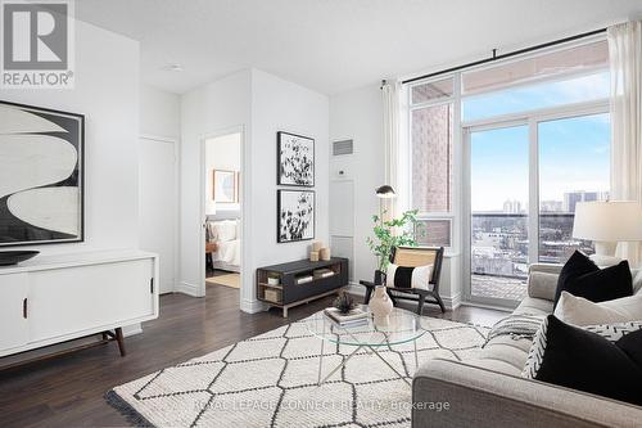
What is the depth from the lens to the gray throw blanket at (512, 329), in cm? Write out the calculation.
Edges: (483, 345), (544, 316)
True size across the view ≈ 39.6 cm
Size in pixels = sqrt((544 - 483)^2 + (345 - 316)^2) = 68 px
Focal length ≈ 360 px
Depth = focal length * true size / size in pixels = 360 * 39.6 / 68 = 209.6 cm
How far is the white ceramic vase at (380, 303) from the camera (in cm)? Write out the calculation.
Edges: (380, 285), (381, 326)
True size across the view ≈ 28.4 cm
Size in pixels = sqrt((381 - 380)^2 + (326 - 285)^2) = 41 px
Depth = focal length * true size / size in pixels = 360 * 28.4 / 41 = 249.4 cm
